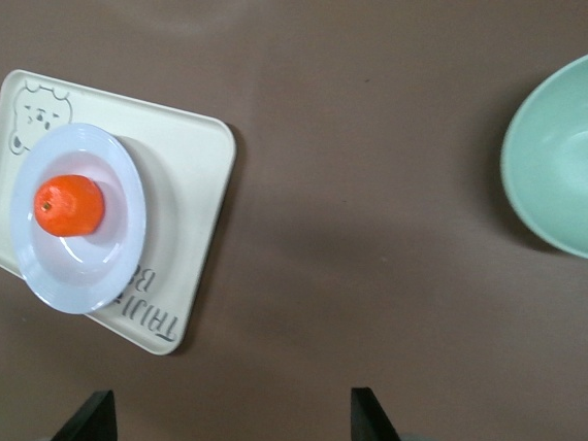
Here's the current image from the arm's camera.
Operator: To move the orange at pixel <68, 203> farther from the frame's centre, would a right or left pan of the camera help?
Robot: right
Operator: If you pull the orange at pixel <68, 203> toward the centre of the photo, on which side of it are you, left or right?
Robot: right
